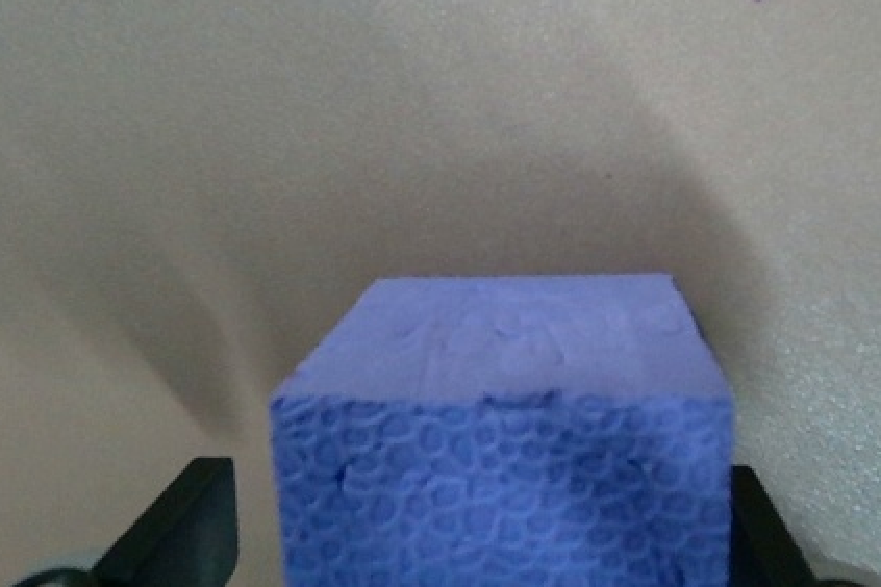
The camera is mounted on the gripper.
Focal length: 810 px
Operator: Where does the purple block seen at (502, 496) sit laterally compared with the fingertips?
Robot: 0.8 cm to the right
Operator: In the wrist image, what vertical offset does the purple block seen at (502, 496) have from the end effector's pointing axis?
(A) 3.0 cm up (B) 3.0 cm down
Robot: (A) 3.0 cm up
